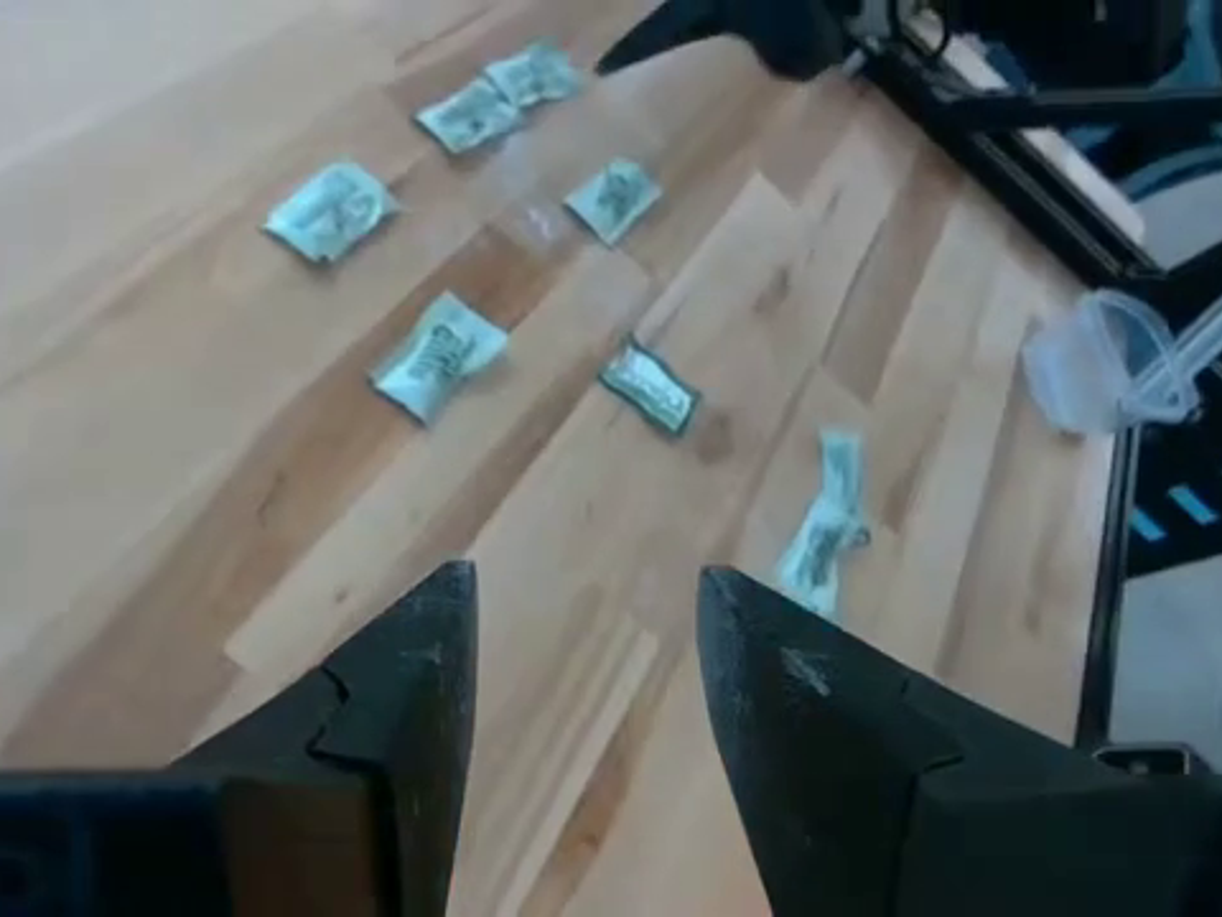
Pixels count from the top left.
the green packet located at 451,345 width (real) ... 30 mm
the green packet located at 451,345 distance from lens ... 349 mm
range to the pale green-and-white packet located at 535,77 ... 450 mm
